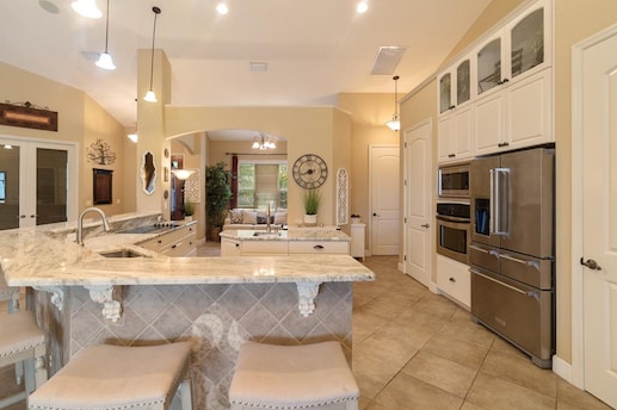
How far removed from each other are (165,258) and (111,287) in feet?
1.05

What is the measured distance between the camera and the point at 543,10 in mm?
2345

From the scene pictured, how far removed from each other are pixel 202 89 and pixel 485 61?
489cm

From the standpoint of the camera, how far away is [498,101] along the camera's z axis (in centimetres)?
281

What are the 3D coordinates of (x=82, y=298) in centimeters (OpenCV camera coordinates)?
(-107, 44, 130)

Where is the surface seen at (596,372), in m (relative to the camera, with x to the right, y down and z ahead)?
(1.85, 1.08, 2.07)

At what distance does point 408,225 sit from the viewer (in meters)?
4.65

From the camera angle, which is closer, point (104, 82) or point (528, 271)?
point (528, 271)

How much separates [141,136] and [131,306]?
3.97 m

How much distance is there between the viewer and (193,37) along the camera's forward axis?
413 centimetres

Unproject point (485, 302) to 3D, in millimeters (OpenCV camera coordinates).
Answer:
(1650, 910, 2907)

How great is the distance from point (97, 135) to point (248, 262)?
6806 mm

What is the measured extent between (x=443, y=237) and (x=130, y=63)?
222 inches

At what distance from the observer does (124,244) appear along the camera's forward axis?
2200mm

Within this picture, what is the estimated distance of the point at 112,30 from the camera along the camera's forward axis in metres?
3.86

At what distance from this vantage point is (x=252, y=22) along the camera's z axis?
3903 millimetres

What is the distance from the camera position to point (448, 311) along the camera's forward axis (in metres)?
3.36

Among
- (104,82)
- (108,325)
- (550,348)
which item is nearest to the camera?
(108,325)

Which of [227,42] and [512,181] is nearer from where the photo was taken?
[512,181]

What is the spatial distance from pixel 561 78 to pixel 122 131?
335 inches

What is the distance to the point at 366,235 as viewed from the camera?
20.6 ft

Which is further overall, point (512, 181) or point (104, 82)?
point (104, 82)

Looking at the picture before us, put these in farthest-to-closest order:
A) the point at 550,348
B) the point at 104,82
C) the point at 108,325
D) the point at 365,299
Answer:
the point at 104,82 > the point at 365,299 > the point at 550,348 > the point at 108,325
